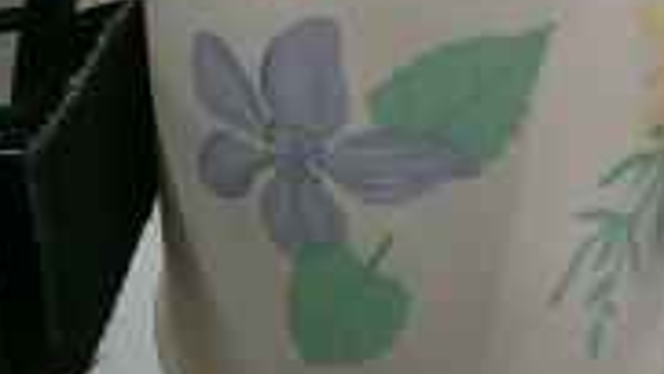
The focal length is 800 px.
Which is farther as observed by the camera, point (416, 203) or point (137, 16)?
point (137, 16)

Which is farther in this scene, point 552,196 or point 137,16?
point 137,16

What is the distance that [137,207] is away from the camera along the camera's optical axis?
9.8cm

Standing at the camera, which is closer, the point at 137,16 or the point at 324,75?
the point at 324,75

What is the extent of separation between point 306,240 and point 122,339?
14.4 centimetres

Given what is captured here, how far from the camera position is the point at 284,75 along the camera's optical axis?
0.077 m

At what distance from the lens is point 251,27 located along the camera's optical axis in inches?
3.02

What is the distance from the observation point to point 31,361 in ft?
0.270

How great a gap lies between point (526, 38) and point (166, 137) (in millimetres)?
43

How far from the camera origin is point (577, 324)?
8.8cm

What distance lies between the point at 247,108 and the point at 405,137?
0.65 inches

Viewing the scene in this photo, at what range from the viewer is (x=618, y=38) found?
0.076 metres

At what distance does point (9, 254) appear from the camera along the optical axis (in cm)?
7.8

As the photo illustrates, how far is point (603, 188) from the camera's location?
0.082 m

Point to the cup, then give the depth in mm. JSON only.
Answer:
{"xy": [398, 23], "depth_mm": 72}

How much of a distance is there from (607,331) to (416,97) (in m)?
0.037

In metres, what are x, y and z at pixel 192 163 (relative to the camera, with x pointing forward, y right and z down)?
(0.089, -0.015, -0.003)

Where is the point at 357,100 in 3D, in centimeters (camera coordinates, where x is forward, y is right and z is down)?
(7.6, 0.2, -0.8)
